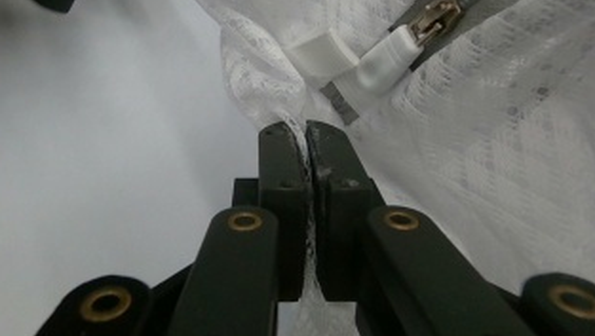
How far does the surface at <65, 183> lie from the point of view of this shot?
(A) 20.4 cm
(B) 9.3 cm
(A) 20.4 cm

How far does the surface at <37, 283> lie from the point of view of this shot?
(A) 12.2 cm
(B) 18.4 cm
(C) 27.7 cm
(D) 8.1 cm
(B) 18.4 cm

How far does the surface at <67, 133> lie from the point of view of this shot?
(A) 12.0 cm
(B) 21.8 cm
(B) 21.8 cm

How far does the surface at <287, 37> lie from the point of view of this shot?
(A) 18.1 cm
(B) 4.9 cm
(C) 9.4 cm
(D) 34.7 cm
(A) 18.1 cm

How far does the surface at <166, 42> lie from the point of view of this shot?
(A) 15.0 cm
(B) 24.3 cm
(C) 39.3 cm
(B) 24.3 cm

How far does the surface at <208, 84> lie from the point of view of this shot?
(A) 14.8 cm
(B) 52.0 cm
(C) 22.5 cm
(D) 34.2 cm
(C) 22.5 cm

